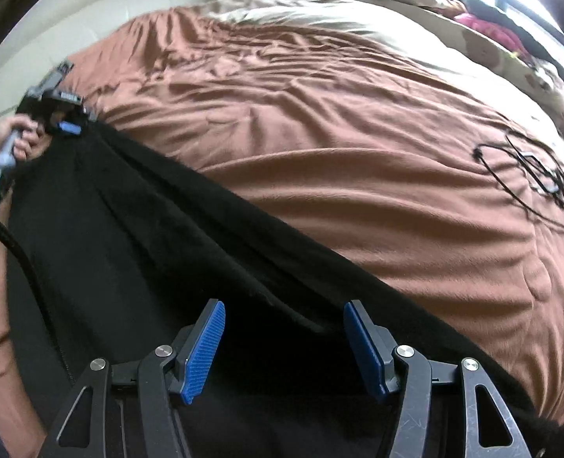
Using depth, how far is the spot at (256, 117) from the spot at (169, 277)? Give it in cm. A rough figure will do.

Estimated: 21 centimetres.

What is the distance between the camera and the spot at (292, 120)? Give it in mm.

I'd estimate 259 millimetres.

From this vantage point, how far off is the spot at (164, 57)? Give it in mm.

443 millimetres.

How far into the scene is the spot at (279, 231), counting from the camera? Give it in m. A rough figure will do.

I'd estimate 0.15 metres.

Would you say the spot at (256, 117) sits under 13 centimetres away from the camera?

no

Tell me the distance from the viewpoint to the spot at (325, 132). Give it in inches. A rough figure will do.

10 inches.

